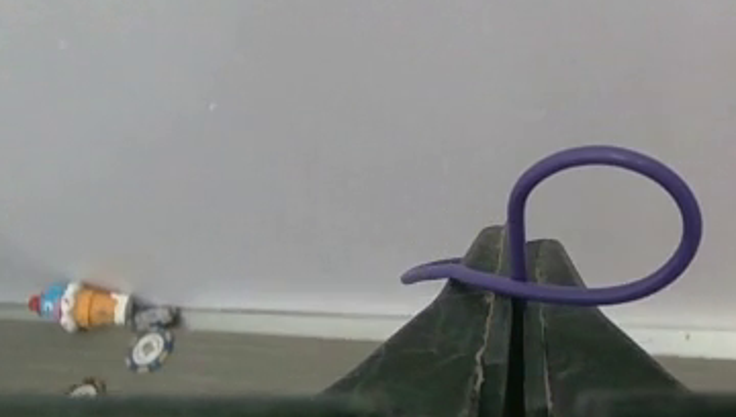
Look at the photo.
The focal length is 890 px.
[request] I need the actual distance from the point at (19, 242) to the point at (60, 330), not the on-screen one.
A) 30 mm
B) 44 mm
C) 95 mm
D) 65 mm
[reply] C)
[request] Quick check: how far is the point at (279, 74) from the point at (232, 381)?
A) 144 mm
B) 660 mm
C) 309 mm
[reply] C)
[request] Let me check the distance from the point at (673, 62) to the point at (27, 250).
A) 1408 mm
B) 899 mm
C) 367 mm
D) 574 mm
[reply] D)
